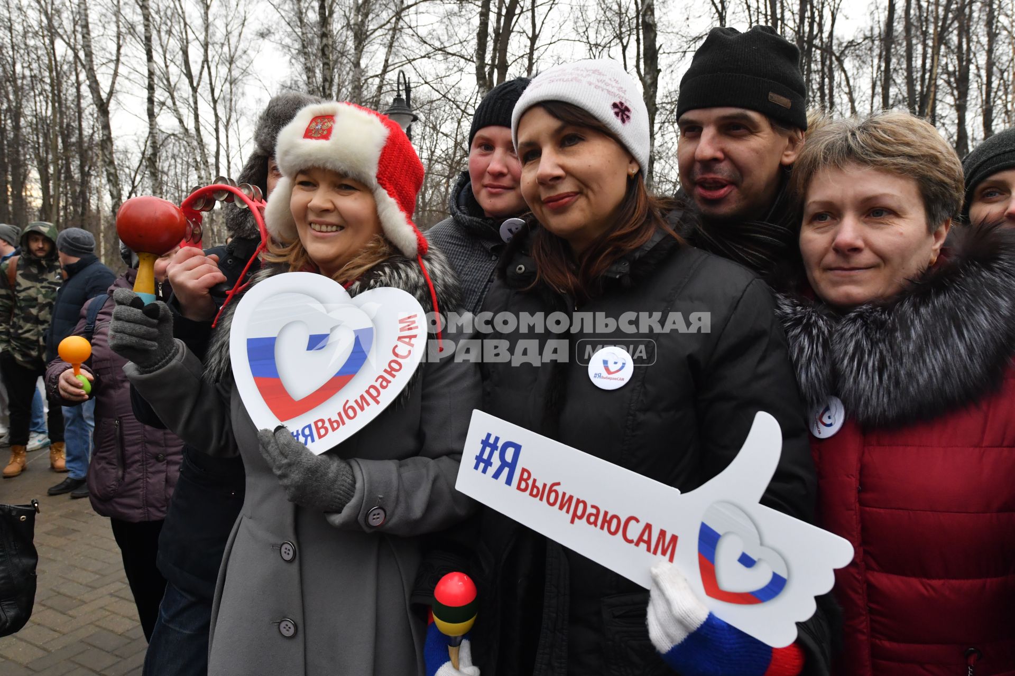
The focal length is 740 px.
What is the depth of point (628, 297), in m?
1.07
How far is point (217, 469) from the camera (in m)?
1.36
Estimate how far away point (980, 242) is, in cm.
105.6
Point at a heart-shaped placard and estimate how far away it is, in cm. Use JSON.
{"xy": [323, 354], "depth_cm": 118.0}
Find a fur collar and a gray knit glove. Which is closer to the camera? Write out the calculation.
Fur collar: pixel (368, 281), depth ≈ 121.9 cm
Gray knit glove: pixel (307, 471), depth ≈ 106.2 cm
Comparison: 106.2 < 121.9
Answer: gray knit glove
